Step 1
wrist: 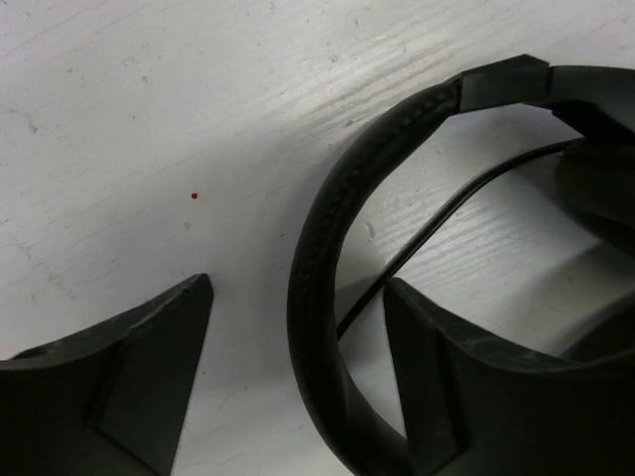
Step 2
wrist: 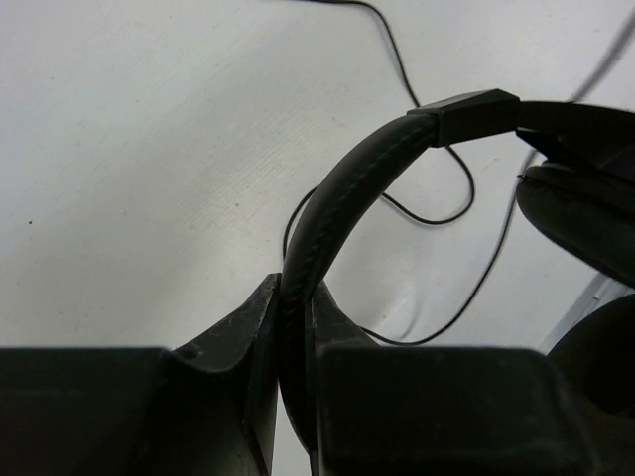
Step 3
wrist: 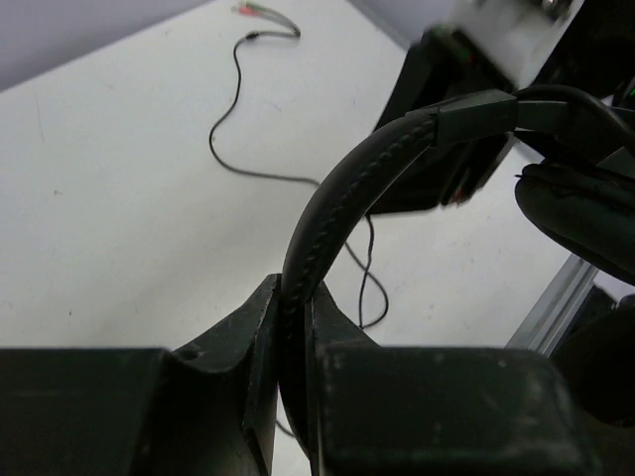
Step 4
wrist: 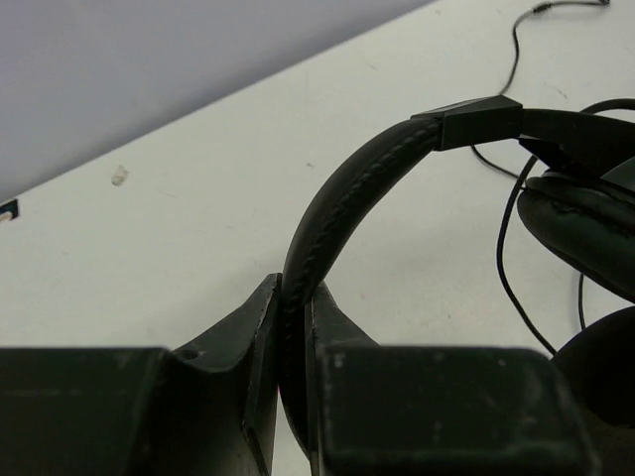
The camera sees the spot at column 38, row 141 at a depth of 0.510 meters.
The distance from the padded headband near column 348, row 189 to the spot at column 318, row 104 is 0.451 meters.
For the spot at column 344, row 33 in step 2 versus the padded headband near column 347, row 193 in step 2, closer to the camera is the padded headband near column 347, row 193 in step 2.
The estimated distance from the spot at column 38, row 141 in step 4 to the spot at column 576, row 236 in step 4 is 0.605 meters.
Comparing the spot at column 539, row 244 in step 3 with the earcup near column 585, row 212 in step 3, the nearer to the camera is the earcup near column 585, row 212 in step 3.
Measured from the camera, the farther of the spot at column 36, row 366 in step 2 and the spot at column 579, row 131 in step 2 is the spot at column 579, row 131 in step 2.
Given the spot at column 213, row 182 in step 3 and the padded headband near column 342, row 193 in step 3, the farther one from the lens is the spot at column 213, row 182 in step 3.
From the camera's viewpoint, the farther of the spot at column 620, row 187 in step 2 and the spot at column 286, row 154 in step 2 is the spot at column 286, row 154 in step 2.
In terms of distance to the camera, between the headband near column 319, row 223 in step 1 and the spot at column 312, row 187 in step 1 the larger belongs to the spot at column 312, row 187 in step 1.
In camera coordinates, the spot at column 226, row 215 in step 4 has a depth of 0.481 meters.
